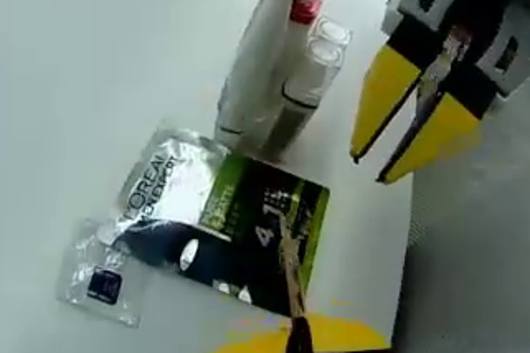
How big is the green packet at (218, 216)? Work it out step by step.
Actual size ~ 15.7 cm
Edge pixels: (126, 181), (314, 253)
Size in pixels = sqrt((314 - 126)**2 + (253 - 181)**2) = 201 px
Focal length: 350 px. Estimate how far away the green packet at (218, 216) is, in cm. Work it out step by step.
Depth = focal length * actual size / size in pixels = 350 * 15.7 / 201 = 27.3 cm
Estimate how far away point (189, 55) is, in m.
0.342
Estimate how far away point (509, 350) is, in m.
0.179
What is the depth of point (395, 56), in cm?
13.9
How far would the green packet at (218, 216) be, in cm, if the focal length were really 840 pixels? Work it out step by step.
Depth = focal length * actual size / size in pixels = 840 * 15.7 / 201 = 65.6 cm
